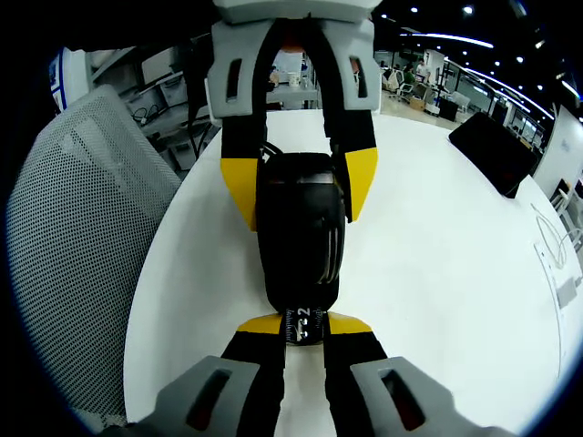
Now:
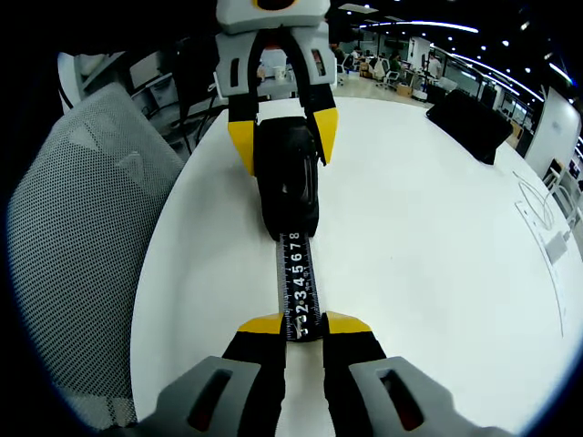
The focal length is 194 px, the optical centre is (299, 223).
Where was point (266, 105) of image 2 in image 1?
[280, 116]
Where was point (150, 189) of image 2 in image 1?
[142, 210]
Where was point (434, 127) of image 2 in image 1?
[456, 152]
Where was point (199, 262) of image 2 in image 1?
[192, 315]
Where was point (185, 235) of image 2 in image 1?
[177, 276]
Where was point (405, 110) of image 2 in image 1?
[426, 130]
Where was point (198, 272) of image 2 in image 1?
[191, 327]
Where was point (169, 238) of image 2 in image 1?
[160, 277]
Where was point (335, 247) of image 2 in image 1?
hidden
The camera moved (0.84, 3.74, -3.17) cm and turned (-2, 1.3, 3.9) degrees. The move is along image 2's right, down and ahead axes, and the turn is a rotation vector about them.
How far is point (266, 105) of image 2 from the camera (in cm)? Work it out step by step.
In image 1: (280, 116)
Lens distortion: too large to triangulate
Depth by eye ≈ 41.4 cm
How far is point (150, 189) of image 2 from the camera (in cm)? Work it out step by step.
In image 1: (142, 210)
Lens distortion: too large to triangulate
Depth by eye ≈ 20.5 cm
